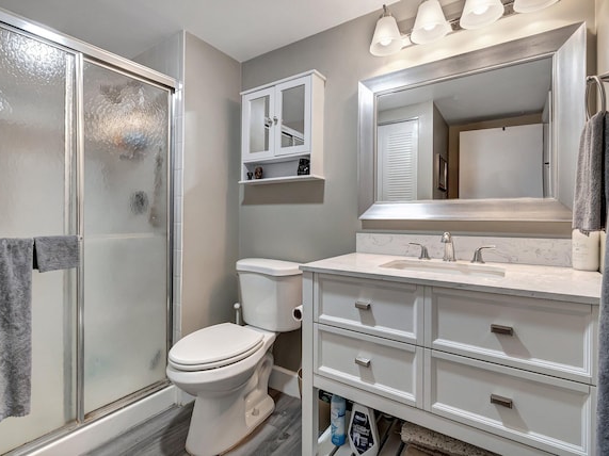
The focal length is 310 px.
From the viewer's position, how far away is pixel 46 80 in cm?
130

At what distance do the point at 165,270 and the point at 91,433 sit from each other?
32.5 inches

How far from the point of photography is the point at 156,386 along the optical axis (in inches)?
69.0

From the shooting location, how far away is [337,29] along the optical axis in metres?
1.75

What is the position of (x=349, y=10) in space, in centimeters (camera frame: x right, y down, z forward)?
(23, -114, 161)

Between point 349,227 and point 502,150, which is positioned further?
point 349,227

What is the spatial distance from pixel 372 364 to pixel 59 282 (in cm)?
142

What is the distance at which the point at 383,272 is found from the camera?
3.56 ft

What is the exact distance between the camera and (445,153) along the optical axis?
1442mm

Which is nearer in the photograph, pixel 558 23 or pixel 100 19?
pixel 558 23

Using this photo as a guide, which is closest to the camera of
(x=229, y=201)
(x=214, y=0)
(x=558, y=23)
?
(x=558, y=23)

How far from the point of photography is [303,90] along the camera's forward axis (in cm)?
173

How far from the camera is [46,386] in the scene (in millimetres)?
1356

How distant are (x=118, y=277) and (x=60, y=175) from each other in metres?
0.57

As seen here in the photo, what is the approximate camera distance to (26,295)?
44.9 inches

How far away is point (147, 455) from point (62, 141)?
1.47 metres

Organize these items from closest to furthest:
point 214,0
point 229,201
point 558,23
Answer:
point 558,23, point 214,0, point 229,201

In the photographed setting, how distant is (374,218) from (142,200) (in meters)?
1.28

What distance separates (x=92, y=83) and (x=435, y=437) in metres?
2.10

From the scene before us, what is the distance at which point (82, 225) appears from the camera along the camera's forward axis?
1421 millimetres

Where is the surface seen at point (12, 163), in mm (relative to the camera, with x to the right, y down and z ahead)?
(-1195, -264, 1235)

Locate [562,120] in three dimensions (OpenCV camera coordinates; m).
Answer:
(1.00, -0.42, 1.22)

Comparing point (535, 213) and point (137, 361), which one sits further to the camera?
point (137, 361)
